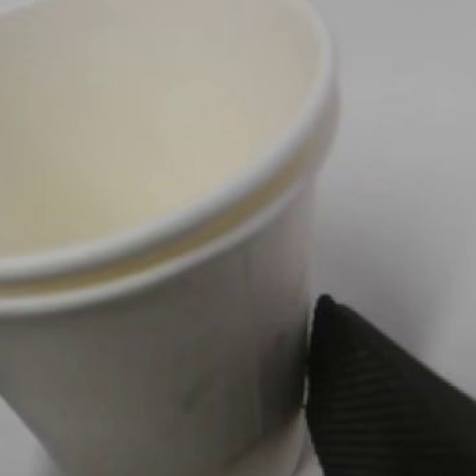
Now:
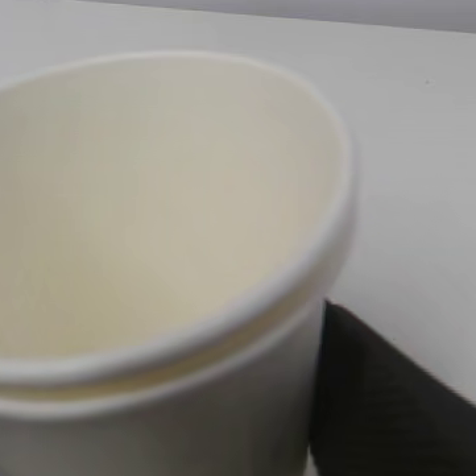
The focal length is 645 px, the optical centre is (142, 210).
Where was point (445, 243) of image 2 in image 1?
[398, 95]
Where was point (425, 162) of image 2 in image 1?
[385, 36]
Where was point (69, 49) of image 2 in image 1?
out of view
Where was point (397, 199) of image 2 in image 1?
[360, 67]
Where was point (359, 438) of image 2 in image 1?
on the gripper
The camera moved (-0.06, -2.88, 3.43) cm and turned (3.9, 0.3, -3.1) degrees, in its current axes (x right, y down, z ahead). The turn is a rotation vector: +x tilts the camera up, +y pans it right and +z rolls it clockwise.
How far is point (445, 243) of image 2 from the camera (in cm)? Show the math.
Same point in image 1: (398, 95)
Lens distortion: small
Corrected for the turn = (398, 95) rotated by (-3.9, -0.3, 3.1) degrees = (396, 154)
Shift in y = 154 − 243 = -89 px
Pixels from centre = 154 − 210 = -56 px
Depth = (focal length × move down − pixels from centre × move ahead) / shift = (645 × (-2.88) − (-56) × 3.43) / (-89) = (-1857.6 − (-192.08)) / (-89) = -1665.52 / (-89) = 18.7 cm
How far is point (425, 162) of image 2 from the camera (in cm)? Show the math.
Same point in image 1: (385, 36)
Lens distortion: small
Corrected for the turn = (385, 36) rotated by (-3.9, -0.3, 3.1) degrees = (385, 96)
Shift in y = 96 − 162 = -66 px
Pixels from centre = 96 − 210 = -114 px
Depth = (focal length × move down − pixels from centre × move ahead) / shift = (645 × (-2.88) − (-114) × 3.43) / (-66) = (-1857.6 − (-391.02)) / (-66) = -1466.58 / (-66) = 22.2 cm
